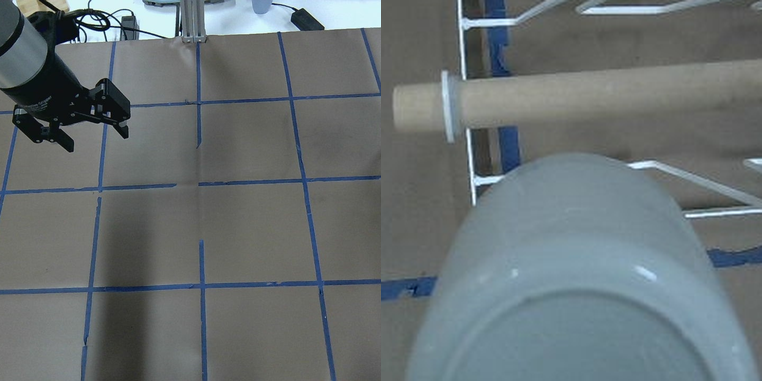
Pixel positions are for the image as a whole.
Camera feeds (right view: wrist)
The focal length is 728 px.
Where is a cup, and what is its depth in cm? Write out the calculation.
Position in the image: (581, 378)
Opposite edges: (413, 344), (748, 344)
Apparent size = 748 - 413 = 335 px
Physical size ~ 5.9 cm
Distance from the camera = focal length * physical size / apparent size = 728 * 5.9 / 335 = 12.8 cm
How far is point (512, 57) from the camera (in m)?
0.37
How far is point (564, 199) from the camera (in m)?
0.15
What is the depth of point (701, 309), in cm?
12.5
